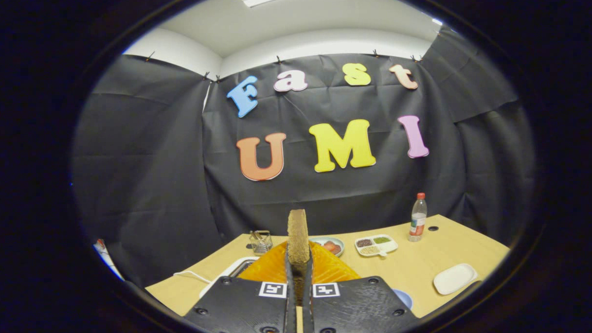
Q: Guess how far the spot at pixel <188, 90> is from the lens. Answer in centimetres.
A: ~78.3 centimetres
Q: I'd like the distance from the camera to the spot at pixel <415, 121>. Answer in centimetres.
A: ~74.4 centimetres
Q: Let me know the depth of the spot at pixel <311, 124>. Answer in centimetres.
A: ~91.3 centimetres
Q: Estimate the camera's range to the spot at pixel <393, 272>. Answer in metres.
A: ~0.290 metres
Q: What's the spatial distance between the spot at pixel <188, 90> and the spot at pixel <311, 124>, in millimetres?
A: ~950 millimetres
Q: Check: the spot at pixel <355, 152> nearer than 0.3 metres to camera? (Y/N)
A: N
